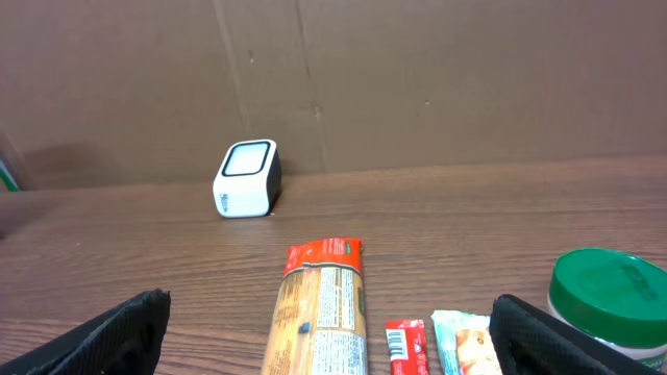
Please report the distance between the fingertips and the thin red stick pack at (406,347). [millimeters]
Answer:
approx. 214 millimeters
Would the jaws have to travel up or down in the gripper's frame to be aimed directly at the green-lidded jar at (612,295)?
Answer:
down
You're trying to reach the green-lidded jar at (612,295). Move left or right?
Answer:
right
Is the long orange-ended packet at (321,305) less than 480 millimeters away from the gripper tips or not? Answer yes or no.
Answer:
yes
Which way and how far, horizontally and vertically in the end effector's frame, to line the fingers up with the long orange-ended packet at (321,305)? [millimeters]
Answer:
left 9 millimeters, down 149 millimeters
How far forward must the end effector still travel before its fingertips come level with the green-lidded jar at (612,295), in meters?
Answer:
approx. 0.090 meters
